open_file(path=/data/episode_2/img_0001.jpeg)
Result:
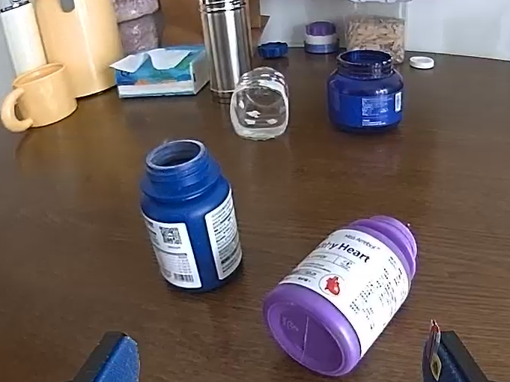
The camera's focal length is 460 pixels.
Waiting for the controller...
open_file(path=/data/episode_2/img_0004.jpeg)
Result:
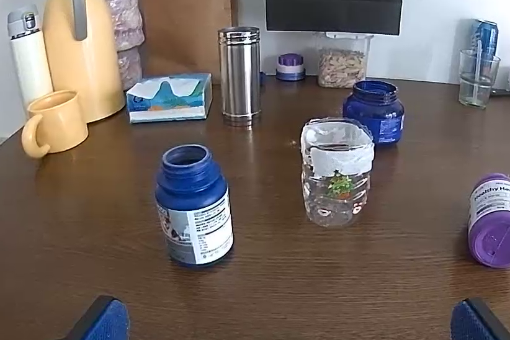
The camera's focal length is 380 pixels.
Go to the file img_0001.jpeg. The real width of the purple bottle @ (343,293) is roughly 6.0 centimeters.
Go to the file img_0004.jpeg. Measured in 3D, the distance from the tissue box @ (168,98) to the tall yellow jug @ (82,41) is 18.8 centimeters.
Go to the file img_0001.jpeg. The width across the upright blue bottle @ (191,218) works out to 6.1 centimeters.
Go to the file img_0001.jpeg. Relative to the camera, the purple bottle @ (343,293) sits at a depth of 23.2 centimeters.
